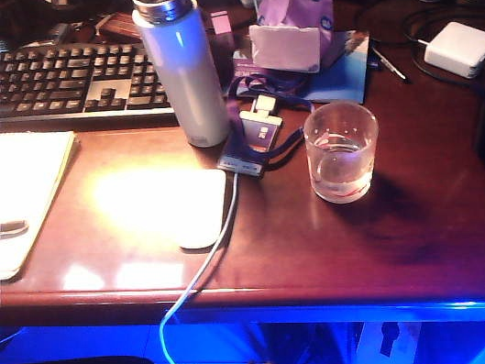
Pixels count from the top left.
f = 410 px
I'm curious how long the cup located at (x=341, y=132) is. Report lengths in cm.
11.6 cm
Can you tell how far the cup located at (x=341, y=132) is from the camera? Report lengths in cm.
48.8 cm
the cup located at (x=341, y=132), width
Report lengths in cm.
7.2 cm
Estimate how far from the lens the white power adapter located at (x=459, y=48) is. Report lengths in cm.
59.8 cm
